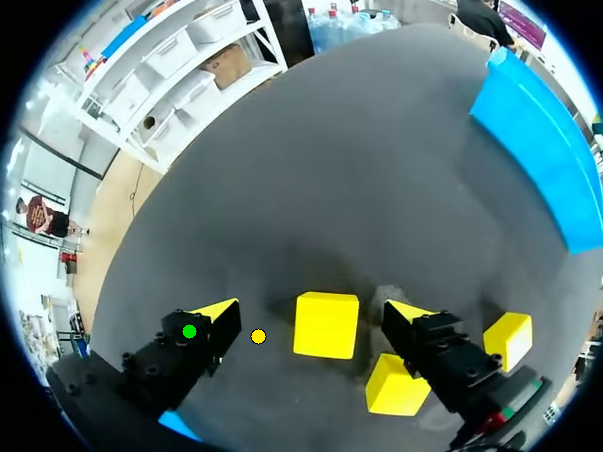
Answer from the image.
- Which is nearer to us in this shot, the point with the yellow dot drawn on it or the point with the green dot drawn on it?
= point with the green dot drawn on it
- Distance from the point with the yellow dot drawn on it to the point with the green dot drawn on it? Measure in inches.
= 2.6
